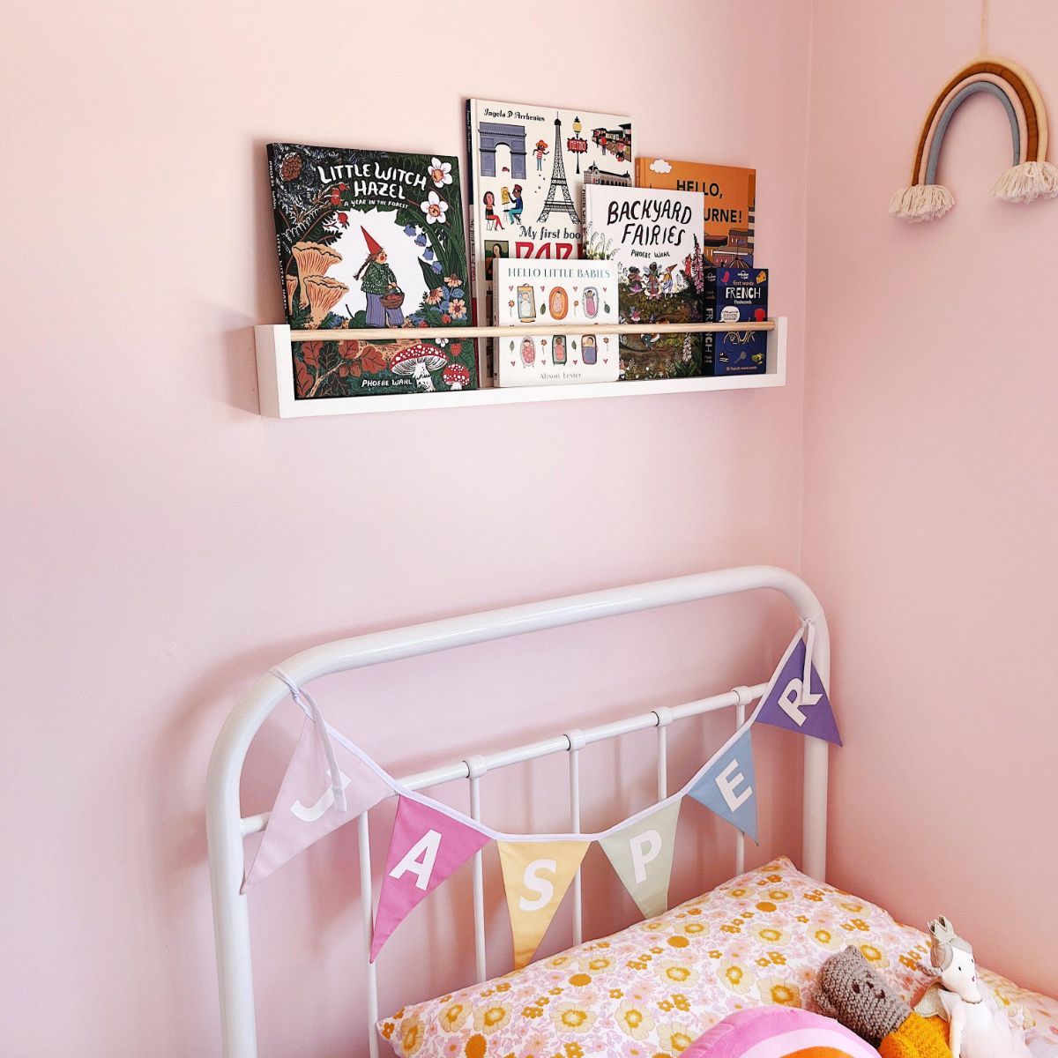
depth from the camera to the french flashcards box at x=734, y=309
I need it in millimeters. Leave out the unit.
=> 2070
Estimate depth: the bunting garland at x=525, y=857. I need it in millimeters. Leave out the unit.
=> 1963
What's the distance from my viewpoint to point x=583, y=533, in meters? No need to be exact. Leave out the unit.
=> 2.07
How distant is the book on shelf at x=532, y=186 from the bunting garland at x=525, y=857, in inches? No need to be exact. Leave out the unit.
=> 32
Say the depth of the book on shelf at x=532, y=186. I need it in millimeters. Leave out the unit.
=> 1936
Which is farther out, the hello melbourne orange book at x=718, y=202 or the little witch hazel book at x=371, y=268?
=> hello melbourne orange book
